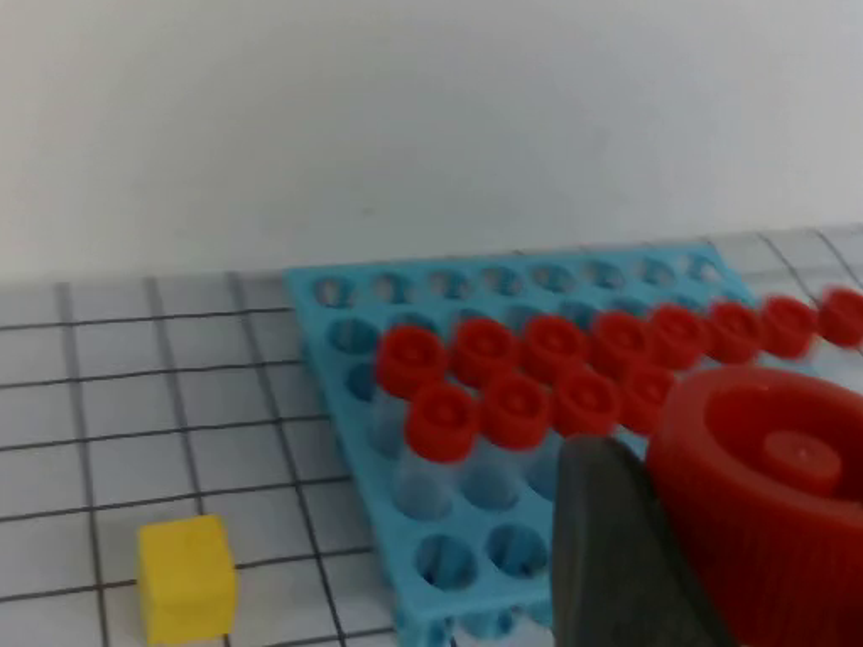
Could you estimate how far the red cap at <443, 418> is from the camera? 42.5 centimetres
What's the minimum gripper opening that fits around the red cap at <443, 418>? 2.9 centimetres
